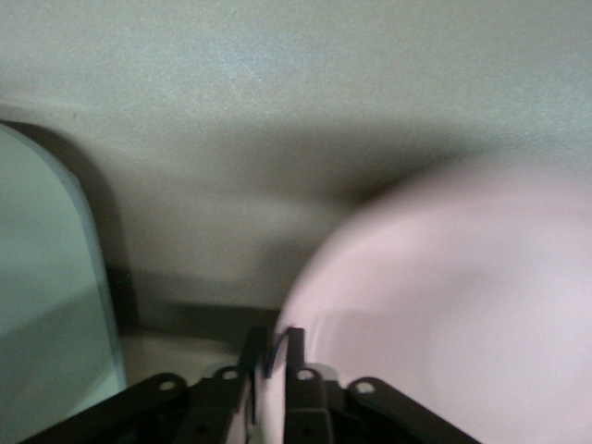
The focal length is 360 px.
From where the picture was taken, the pink plate at (443, 304) is about 16.2 centimeters away.
Relative to the camera, pixel (79, 280) sits at a depth of 13.8 centimeters.
Checking pixel (453, 67) against pixel (133, 313), the one with less depth is pixel (453, 67).
Taking depth into account, pixel (393, 122) and the pink plate at (443, 304) are 8.4 centimeters apart.
